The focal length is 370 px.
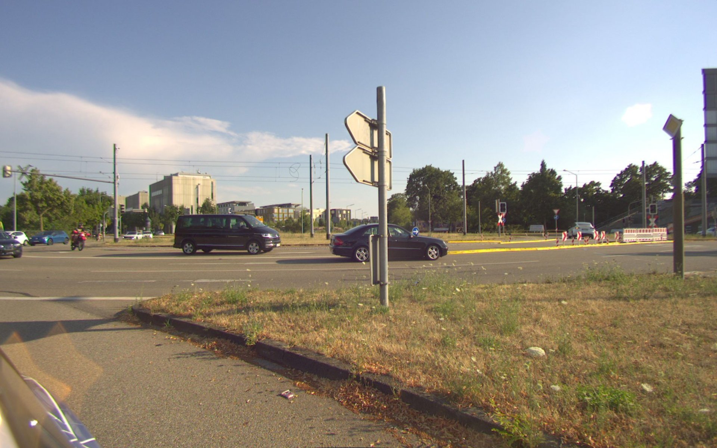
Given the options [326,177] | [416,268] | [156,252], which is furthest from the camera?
[326,177]

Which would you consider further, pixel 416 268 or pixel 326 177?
pixel 326 177

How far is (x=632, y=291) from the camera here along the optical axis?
6.52 m

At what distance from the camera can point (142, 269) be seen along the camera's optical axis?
12.3 meters

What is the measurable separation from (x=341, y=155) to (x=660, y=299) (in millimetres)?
5165

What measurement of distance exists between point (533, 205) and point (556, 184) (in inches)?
190

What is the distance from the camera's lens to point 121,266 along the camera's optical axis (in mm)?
13407

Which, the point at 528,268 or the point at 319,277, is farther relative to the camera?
the point at 528,268

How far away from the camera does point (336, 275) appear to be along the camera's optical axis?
1062 cm

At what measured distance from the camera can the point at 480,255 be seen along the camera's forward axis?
15.8 meters

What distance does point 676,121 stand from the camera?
346 inches

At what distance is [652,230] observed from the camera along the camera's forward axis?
96.0 feet

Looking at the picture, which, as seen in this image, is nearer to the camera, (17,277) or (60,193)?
(17,277)

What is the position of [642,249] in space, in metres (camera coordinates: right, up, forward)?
(14.64, -1.30, 18.87)

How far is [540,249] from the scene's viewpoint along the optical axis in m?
18.9

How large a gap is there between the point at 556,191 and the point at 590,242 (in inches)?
1682

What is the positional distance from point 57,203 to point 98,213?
2674 cm

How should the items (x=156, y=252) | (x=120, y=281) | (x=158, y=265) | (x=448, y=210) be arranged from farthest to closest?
(x=448, y=210) → (x=156, y=252) → (x=158, y=265) → (x=120, y=281)

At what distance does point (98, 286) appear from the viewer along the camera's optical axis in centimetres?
909

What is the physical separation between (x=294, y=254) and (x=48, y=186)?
55.0 meters

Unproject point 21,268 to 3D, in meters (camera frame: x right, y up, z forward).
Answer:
(-11.88, -1.61, 13.34)

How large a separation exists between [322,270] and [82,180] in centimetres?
3074

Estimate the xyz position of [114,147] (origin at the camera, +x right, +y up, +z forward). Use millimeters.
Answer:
(-21301, 6512, 33291)
